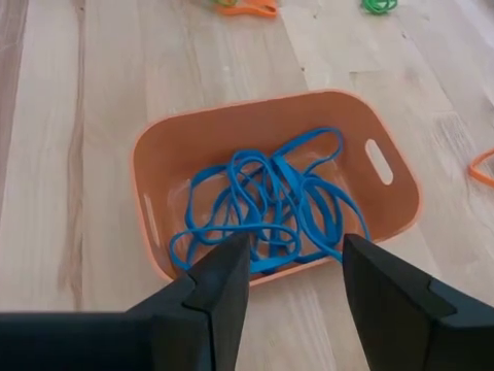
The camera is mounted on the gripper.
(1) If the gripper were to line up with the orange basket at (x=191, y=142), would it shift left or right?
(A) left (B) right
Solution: A
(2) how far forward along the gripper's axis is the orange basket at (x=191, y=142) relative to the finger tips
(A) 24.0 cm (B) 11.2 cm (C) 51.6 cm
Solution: B
